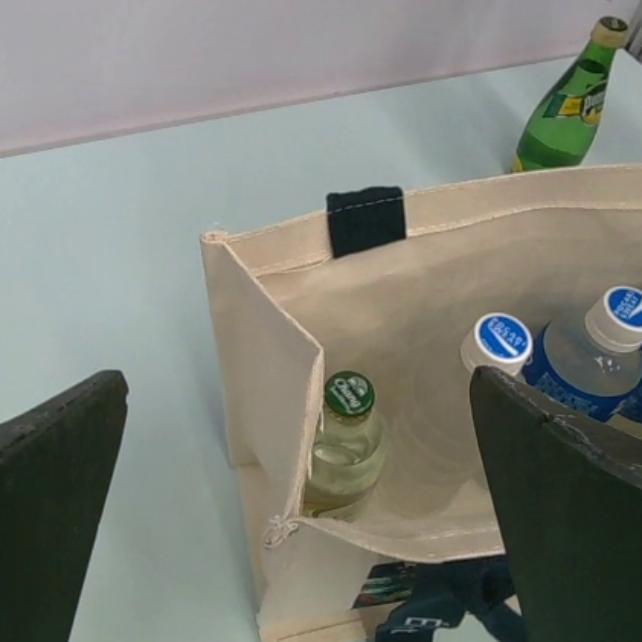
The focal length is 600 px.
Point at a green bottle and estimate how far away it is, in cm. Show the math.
Position in the image: (569, 90)
Edges: (552, 88), (601, 112)
Size in pixels = √((601 - 552)² + (112 - 88)²) = 55 px
Real size ≈ 5.2 cm
Distance from the camera = focal length · real size / size in pixels = 600 · 5.2 / 55 = 56.7 cm
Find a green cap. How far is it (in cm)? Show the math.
Position in the image: (348, 392)
Edges: (349, 371), (349, 418)
Size in pixels = 418 - 371 = 47 px
Real size ≈ 2.5 cm
Distance from the camera = focal length · real size / size in pixels = 600 · 2.5 / 47 = 31.9 cm
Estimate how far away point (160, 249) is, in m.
0.573
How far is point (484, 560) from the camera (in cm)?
20.1
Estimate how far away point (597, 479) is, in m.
0.086
